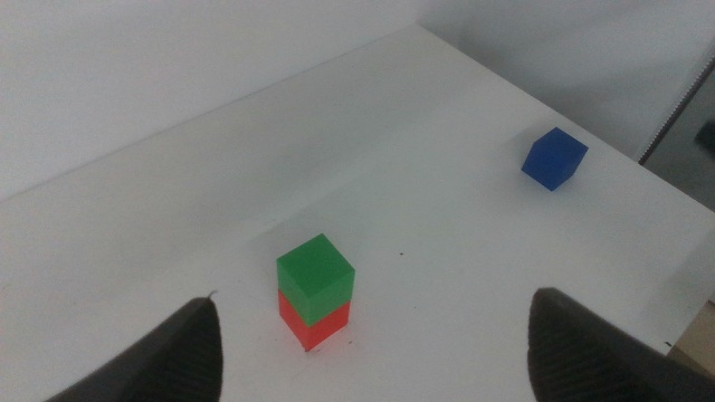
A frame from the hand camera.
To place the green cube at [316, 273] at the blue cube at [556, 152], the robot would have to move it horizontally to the right in the image.
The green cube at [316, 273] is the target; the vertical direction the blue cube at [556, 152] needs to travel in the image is down.
